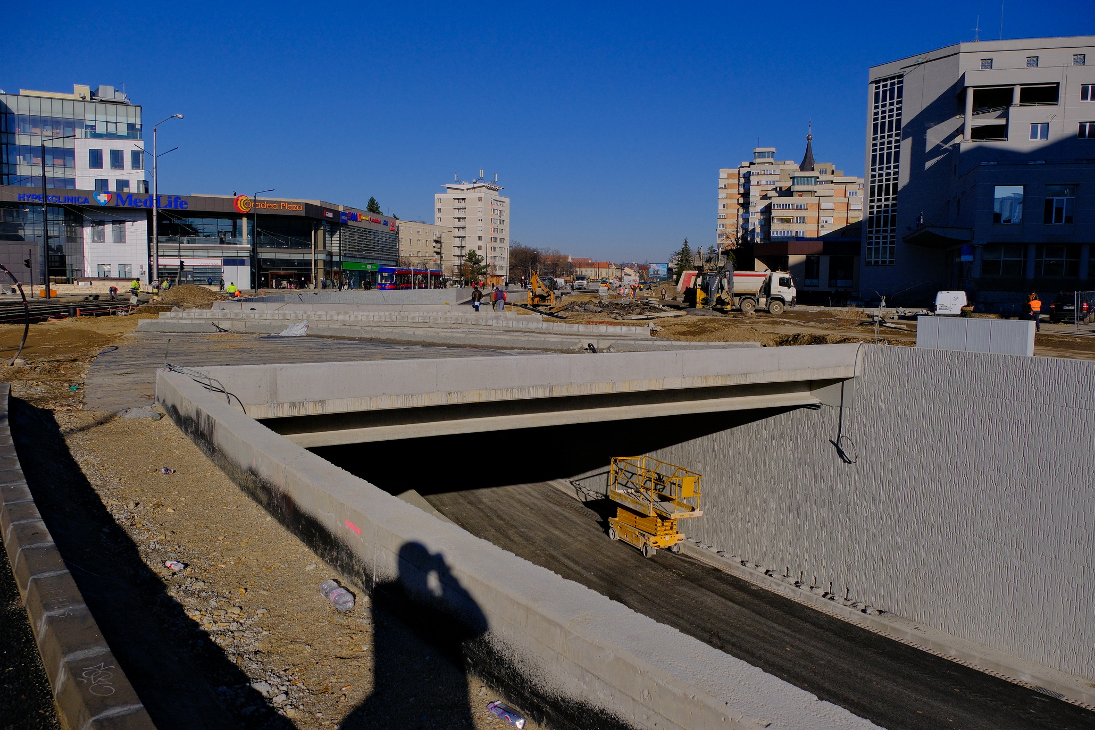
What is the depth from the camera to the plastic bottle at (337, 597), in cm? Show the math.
Edge pixels: (323, 581), (352, 608)
True size across the view ~ 26.9 cm
Size in the image = sqrt((352 - 323)**2 + (608 - 581)**2) = 40 px
Focal length ~ 700 px
Distance = focal length * true size / size in the image = 700 * 26.9 / 40 = 470.8 cm
